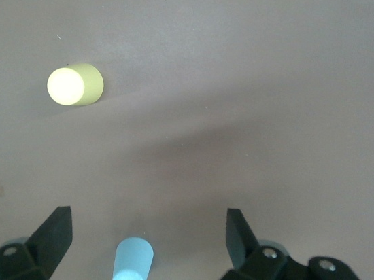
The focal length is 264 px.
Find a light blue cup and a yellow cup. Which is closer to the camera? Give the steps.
Light blue cup: pixel (134, 260), depth: about 46.9 cm
Yellow cup: pixel (73, 85), depth: about 39.3 cm
Comparison: 39.3 < 46.9
Closer: yellow cup
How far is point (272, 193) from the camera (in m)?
0.506
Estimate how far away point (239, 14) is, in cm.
45.1
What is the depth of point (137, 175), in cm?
50.3
